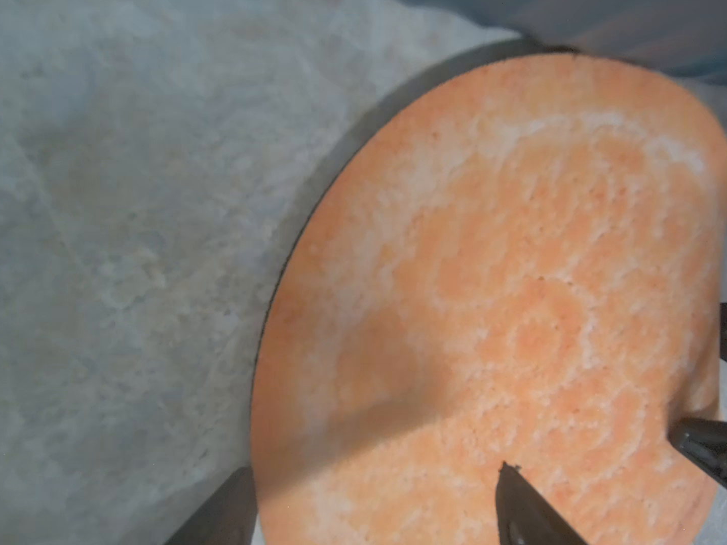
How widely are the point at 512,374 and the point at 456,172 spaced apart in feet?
0.22

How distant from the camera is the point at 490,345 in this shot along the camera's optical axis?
112mm

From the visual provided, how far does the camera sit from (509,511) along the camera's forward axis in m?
0.08

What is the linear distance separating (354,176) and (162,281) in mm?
53

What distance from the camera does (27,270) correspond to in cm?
7.5

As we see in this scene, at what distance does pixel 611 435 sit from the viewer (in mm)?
136

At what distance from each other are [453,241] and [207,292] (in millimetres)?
69

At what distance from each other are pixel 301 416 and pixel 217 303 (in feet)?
0.12

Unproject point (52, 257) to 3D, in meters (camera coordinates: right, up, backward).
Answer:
(-0.065, 0.003, -0.076)

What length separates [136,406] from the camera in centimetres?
8.4

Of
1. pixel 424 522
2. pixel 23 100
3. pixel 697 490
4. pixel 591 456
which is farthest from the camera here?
pixel 697 490

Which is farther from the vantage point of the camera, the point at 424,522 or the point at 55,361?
the point at 424,522

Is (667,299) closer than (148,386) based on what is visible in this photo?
No

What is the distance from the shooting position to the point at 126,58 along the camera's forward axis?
7.5 centimetres

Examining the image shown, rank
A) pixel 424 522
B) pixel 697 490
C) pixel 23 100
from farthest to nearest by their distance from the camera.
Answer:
pixel 697 490 > pixel 424 522 > pixel 23 100

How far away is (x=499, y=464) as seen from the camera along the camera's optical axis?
0.12 meters

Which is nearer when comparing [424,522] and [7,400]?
[7,400]

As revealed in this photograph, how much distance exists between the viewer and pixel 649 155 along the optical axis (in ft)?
0.40

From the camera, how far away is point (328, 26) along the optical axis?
8.7 cm

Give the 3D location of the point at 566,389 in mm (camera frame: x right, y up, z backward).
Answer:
(77, -42, -124)

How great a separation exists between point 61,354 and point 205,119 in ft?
0.19

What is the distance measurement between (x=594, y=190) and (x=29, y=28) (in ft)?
0.50

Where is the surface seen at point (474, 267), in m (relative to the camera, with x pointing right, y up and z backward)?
(0.035, 0.001, -0.106)
